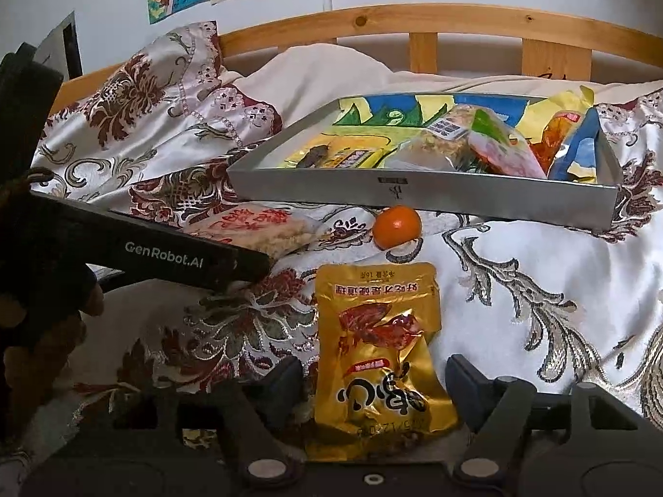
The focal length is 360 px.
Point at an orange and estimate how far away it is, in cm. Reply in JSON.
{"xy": [398, 225], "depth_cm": 23.8}
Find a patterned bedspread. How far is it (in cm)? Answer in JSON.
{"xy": [646, 309], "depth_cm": 14.8}
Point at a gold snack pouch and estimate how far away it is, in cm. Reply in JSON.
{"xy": [382, 398], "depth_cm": 14.0}
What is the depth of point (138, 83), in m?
0.42
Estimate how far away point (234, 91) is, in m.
0.47
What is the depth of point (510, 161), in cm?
24.0
